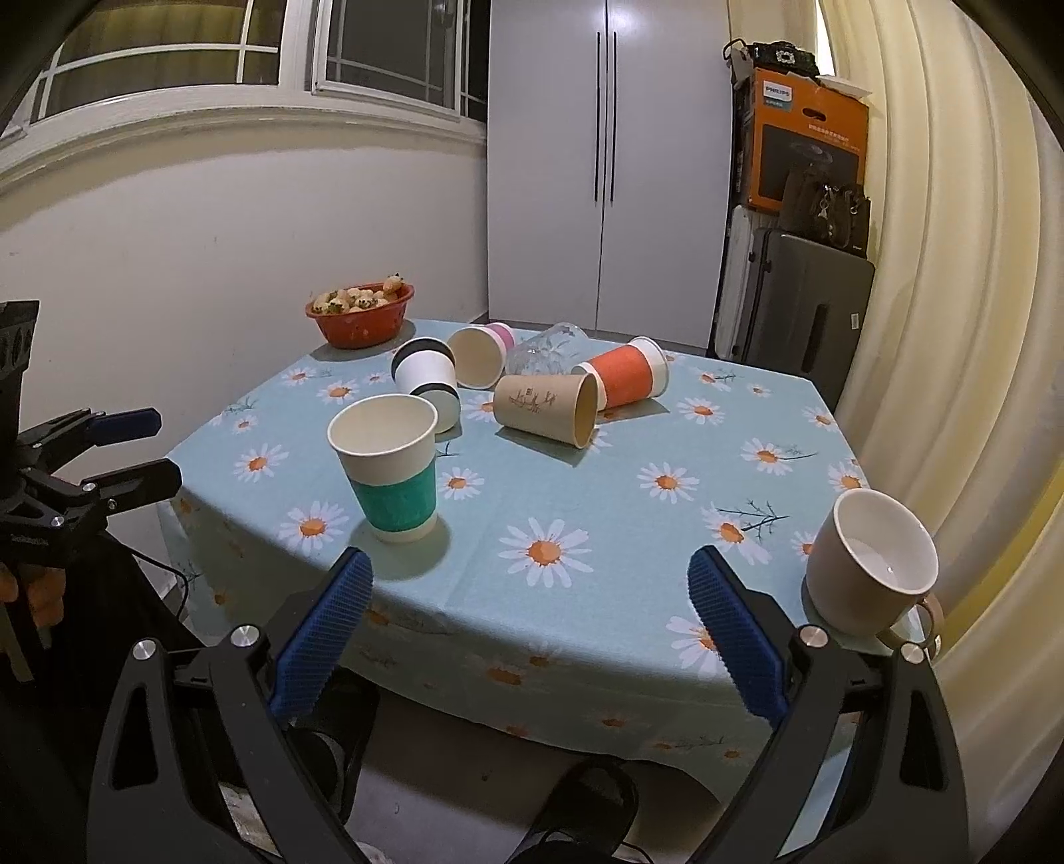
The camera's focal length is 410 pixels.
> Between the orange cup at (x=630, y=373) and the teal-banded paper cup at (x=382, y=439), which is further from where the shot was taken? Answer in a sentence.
Comparing the teal-banded paper cup at (x=382, y=439) with the orange cup at (x=630, y=373), the object at greater depth is the orange cup.
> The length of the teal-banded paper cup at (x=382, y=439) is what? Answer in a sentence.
In the real world, the longest dimension of the teal-banded paper cup at (x=382, y=439) is about 10 centimetres.
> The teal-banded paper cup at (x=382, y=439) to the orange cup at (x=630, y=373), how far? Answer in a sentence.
From the teal-banded paper cup at (x=382, y=439) to the orange cup at (x=630, y=373) it is 26 centimetres.
